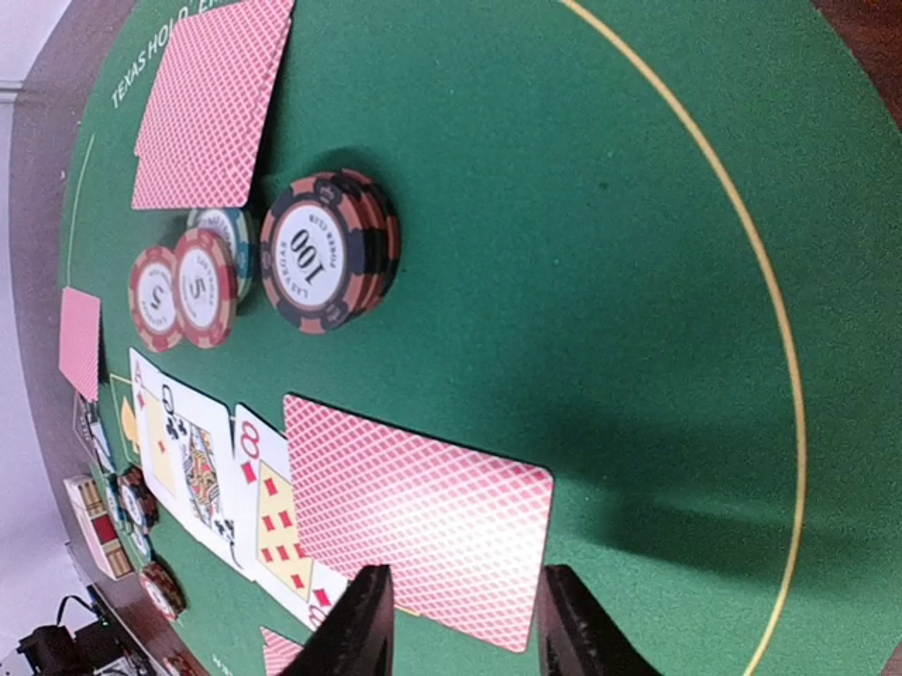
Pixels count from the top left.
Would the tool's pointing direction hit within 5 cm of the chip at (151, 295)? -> Nope
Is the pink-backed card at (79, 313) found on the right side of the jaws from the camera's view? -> Nope
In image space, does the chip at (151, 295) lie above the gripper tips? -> Yep.
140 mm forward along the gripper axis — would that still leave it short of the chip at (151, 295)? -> Nope
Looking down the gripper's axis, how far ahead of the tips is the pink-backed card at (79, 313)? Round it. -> The pink-backed card at (79, 313): 7 in.
